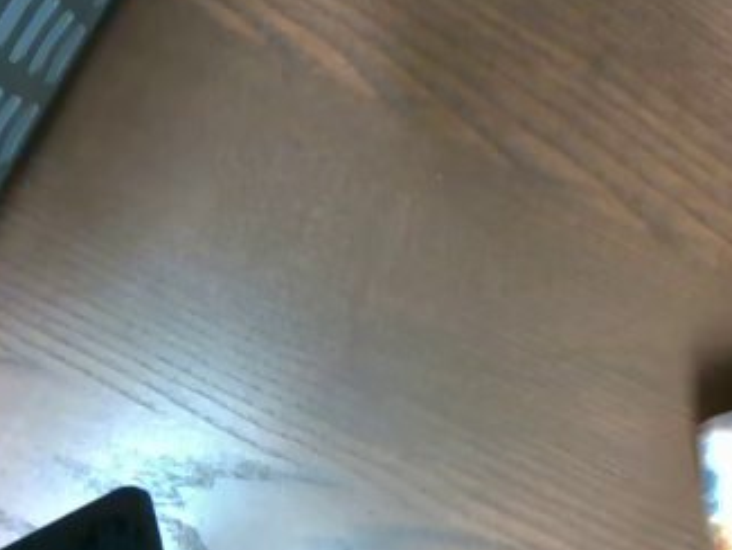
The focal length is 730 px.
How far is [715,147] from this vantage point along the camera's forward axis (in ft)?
1.24

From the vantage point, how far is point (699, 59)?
0.38 meters

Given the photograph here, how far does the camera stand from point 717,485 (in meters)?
0.34

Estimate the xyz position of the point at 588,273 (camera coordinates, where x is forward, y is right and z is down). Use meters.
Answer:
(0.378, 0.119, -0.001)

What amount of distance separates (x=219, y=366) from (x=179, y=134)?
0.11 metres

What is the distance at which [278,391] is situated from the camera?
37.3 centimetres

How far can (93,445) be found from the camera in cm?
37.0

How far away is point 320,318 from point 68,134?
14.3 centimetres

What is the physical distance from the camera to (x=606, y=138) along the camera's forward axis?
376mm

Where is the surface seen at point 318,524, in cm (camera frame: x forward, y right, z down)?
(37.5, -2.2, 12.4)

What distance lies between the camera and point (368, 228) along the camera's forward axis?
1.222 ft

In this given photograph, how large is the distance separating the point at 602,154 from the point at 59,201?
26.6 cm

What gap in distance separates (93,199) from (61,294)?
1.81 inches

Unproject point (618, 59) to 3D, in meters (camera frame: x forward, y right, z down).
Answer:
(0.375, 0.135, -0.116)

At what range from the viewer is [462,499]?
378 millimetres

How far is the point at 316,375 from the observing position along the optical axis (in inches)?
14.70

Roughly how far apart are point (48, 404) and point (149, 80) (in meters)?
0.16

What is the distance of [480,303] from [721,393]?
14.9cm
